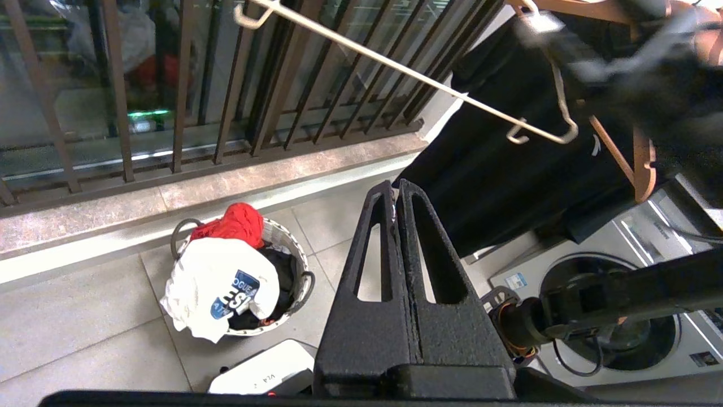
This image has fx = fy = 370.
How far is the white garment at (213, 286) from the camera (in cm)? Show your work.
Real span: about 28.2 cm
Edge pixels: (172, 272), (274, 307)
Span in the image = sqrt((274 - 172)^2 + (307 - 272)^2) = 108 px
Distance from the camera = focal length * real span / span in the image = 370 * 28.2 / 108 = 96.6 cm
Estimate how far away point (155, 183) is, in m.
1.126
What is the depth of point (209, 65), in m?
0.908
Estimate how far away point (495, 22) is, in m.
1.325
